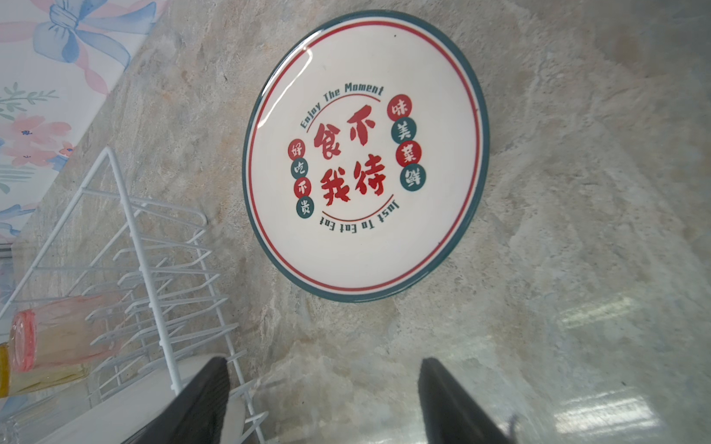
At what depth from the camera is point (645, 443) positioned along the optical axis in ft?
0.579

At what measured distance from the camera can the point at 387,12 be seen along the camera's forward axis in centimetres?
19.7

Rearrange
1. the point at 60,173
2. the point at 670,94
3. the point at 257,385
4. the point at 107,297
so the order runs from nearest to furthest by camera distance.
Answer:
the point at 670,94, the point at 257,385, the point at 107,297, the point at 60,173

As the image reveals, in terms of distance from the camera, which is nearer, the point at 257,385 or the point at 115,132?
the point at 257,385

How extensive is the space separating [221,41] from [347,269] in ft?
0.938

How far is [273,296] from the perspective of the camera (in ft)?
0.925

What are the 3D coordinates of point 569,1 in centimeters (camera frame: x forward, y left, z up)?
(18.4, -12.6, 12.4)

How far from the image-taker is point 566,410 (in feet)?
0.623

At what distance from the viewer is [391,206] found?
0.219 meters

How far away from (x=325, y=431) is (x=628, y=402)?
0.677 feet

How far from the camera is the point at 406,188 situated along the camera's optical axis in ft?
0.700

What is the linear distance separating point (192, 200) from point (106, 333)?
0.196 m

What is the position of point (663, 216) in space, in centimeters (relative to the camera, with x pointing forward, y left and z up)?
(17.1, -15.8, 0.4)

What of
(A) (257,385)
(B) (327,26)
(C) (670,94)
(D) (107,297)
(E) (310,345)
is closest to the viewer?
(C) (670,94)

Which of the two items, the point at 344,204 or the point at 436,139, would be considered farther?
the point at 344,204

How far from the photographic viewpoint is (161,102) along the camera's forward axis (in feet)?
1.186

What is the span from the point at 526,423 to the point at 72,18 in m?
0.631

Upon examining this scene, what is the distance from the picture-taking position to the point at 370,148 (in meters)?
0.224

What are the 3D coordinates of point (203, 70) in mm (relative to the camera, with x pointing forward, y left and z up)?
(323, 182, 171)

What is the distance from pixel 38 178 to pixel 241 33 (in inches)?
23.31

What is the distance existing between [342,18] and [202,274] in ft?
0.947

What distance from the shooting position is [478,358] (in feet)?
0.683
